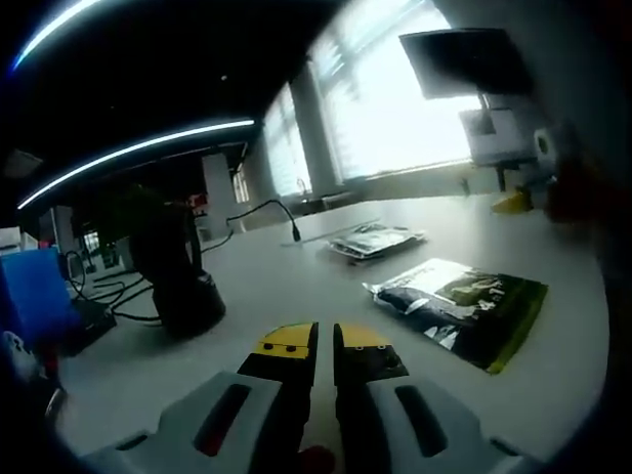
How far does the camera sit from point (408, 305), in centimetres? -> roughly 16.9 centimetres
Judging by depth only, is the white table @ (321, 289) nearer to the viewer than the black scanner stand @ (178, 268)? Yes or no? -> no
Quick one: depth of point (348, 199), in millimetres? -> roughly 1998 millimetres
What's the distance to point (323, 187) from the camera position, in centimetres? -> roughly 259.4 centimetres
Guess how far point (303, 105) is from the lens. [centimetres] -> roughly 246.4 centimetres
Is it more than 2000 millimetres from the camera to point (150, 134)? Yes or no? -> yes
